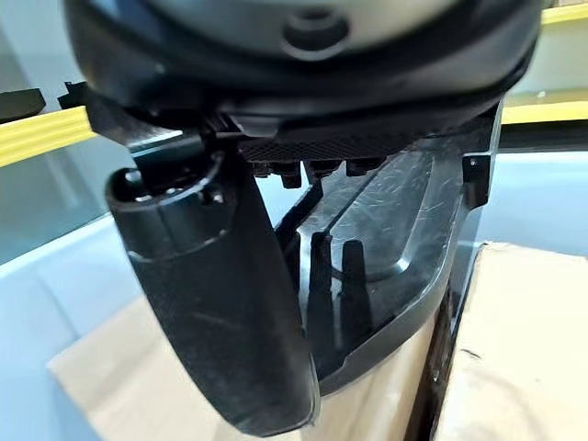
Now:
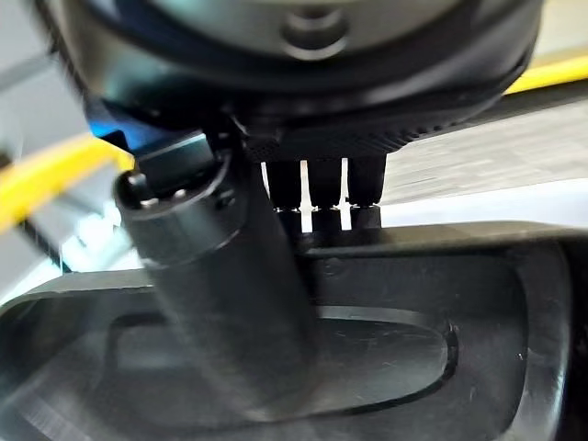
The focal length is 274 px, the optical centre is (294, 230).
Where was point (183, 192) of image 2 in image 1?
moved
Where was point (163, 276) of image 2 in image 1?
on the gripper
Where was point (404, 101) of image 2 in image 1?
on the gripper
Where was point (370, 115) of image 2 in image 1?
on the gripper
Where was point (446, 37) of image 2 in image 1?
on the gripper
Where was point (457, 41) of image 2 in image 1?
on the gripper
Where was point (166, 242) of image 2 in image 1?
on the gripper
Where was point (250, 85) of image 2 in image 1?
on the gripper
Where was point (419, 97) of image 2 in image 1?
on the gripper
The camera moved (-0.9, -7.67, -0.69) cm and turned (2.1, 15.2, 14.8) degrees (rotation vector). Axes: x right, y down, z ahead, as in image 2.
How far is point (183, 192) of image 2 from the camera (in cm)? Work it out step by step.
Match in image 1: it moved, so can't triangulate
Depth by eye ≈ 5.8 cm
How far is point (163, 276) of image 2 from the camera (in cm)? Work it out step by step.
Match in image 1: it moves with the camera, so can't triangulate
Depth by eye ≈ 6.2 cm
